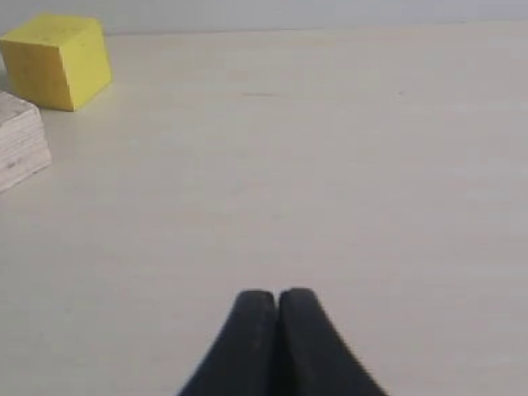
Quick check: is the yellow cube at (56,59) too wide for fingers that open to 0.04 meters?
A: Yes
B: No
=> A
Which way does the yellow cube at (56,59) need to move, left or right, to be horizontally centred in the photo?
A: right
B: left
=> A
